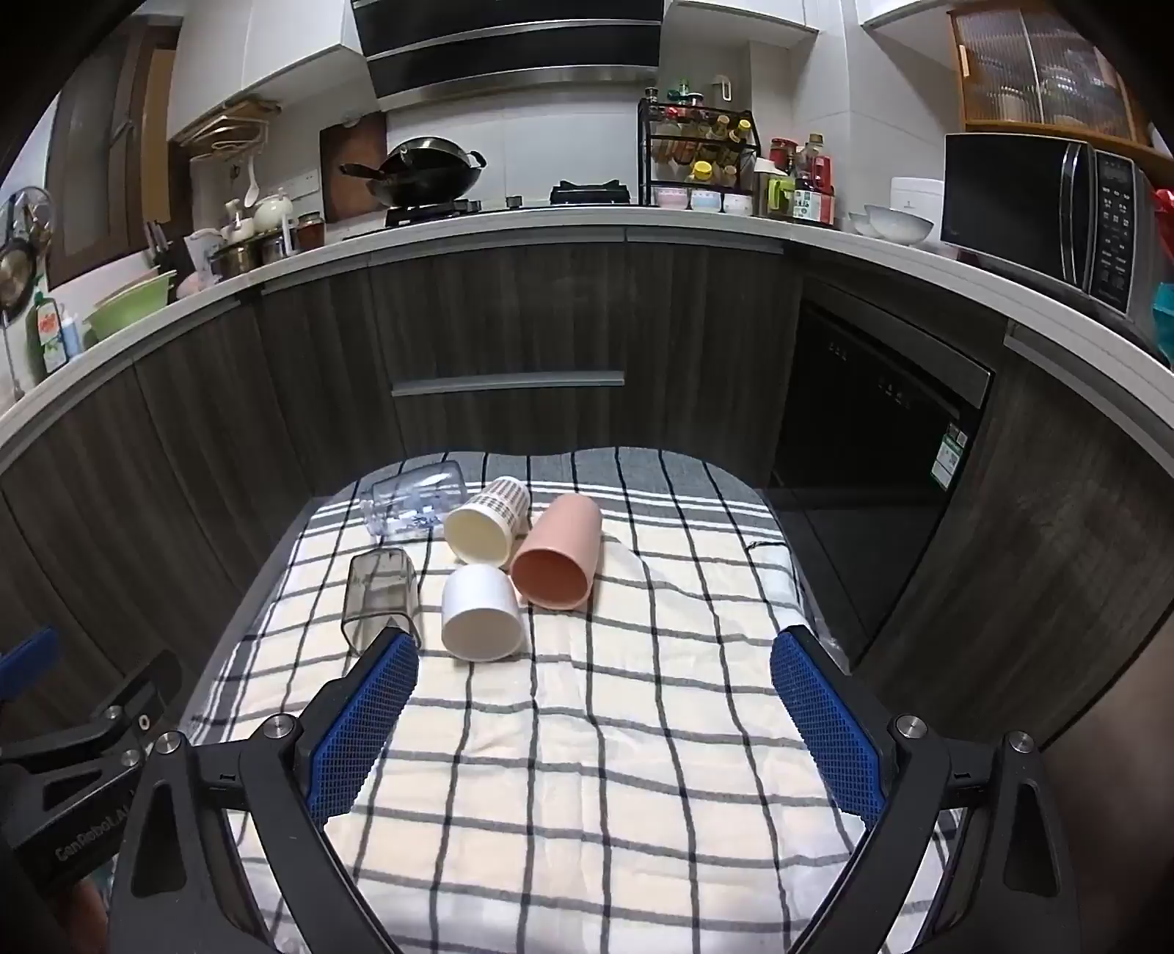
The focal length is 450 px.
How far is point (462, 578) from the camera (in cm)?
36.4
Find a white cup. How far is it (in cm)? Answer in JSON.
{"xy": [483, 627], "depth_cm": 34.2}
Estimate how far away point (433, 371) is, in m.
1.024
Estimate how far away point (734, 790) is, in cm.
26.5
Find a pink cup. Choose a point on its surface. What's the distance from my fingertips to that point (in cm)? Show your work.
Where the fingertips would meet: at (598, 629), depth ≈ 12.9 cm
Pink cup: at (552, 571), depth ≈ 41.3 cm
Ahead = object depth − fingertip depth = 41.3 − 12.9 = 28.4 cm
Right of the fingertips ≈ -4.0 cm
Down from the fingertips ≈ 2.5 cm
Total distance = √(ahead² + right² + down²) = √(28.4² + (-4.0)² + 2.5²) = 28.8 cm
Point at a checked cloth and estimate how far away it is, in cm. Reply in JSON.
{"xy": [617, 787], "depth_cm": 27.4}
